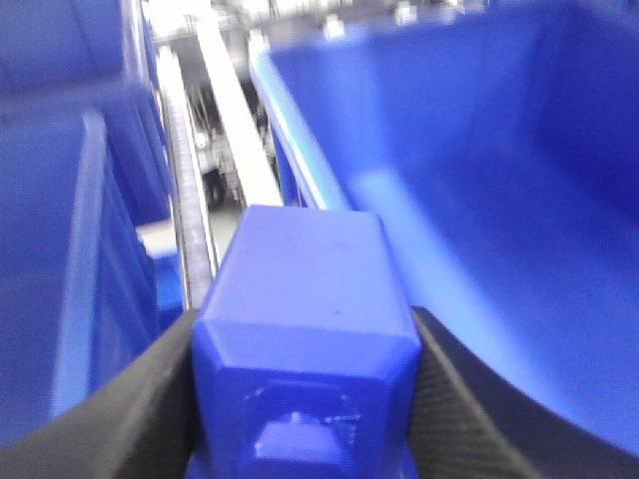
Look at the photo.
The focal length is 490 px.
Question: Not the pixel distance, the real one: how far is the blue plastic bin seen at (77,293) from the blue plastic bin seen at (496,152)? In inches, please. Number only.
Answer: 19.4

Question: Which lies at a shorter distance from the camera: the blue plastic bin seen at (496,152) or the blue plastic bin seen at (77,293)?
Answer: blue plastic bin seen at (77,293)

